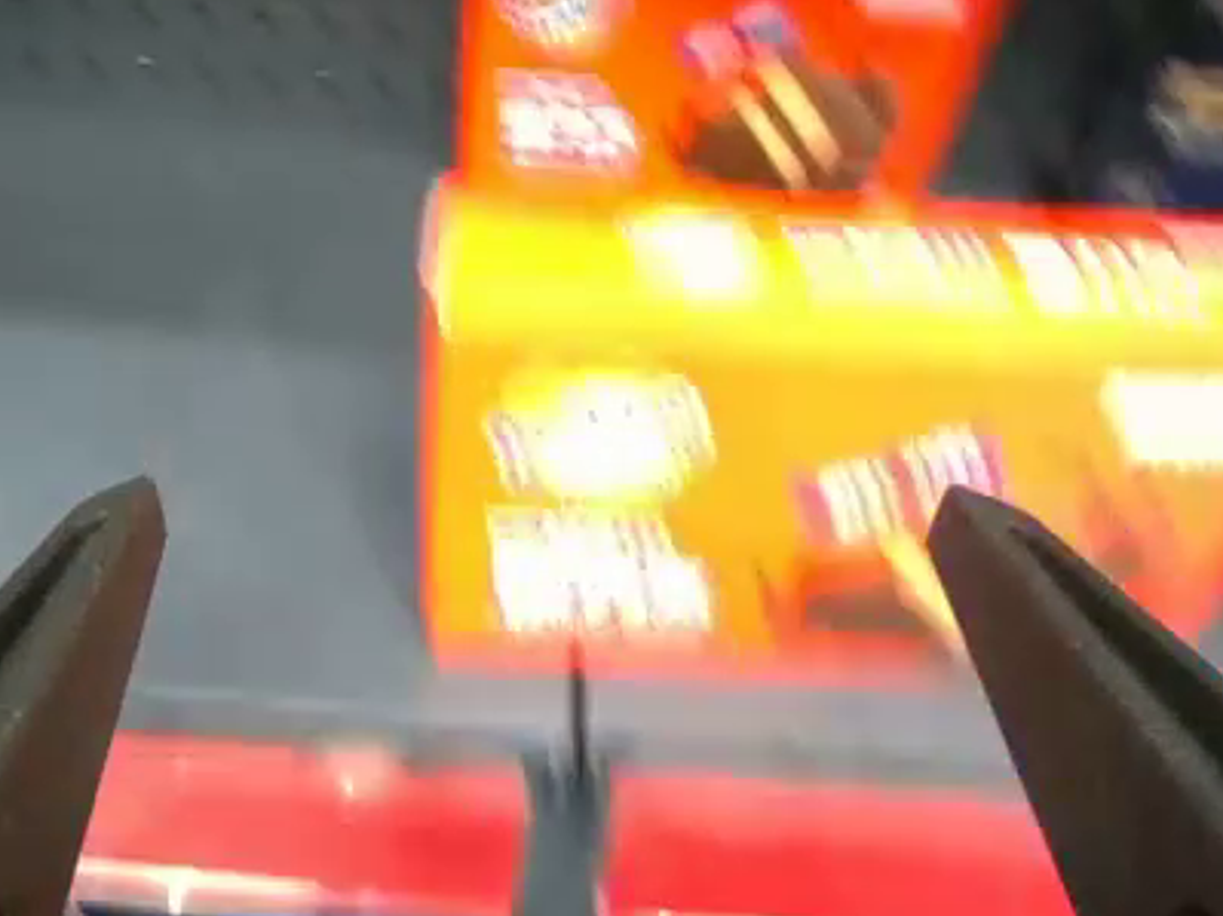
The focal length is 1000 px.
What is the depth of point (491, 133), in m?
0.377
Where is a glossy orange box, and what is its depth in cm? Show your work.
Location: (777, 96)
Endpoints: (464, 94), (967, 94)
Apparent size = 967 - 464 = 503 px
True size ≈ 18.3 cm
Distance from the camera = focal length · true size / apparent size = 1000 · 18.3 / 503 = 36.4 cm
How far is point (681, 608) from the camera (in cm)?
23.2
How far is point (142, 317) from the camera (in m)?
0.317
